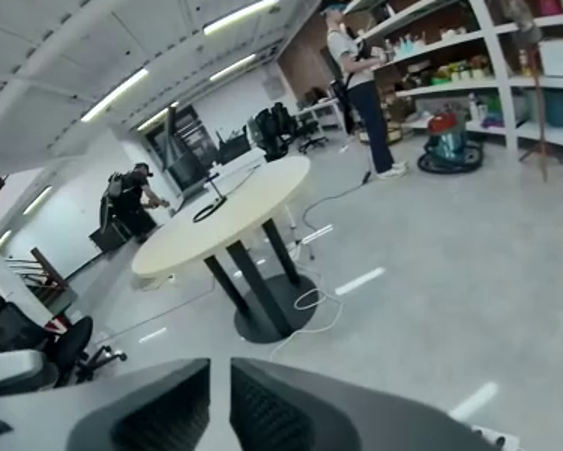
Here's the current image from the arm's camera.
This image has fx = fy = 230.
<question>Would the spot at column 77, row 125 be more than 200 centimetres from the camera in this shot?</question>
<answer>yes</answer>
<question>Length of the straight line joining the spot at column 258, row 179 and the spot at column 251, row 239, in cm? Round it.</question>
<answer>I get 128 centimetres.</answer>
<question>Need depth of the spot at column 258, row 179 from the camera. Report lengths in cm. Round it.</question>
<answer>The spot at column 258, row 179 sits about 111 centimetres away.</answer>
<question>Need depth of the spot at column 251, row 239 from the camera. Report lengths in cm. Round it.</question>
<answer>Its depth is about 232 centimetres.</answer>
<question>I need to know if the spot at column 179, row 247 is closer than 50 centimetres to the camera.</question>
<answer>no</answer>
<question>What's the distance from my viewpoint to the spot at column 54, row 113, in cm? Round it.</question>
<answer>It's about 211 centimetres away.</answer>
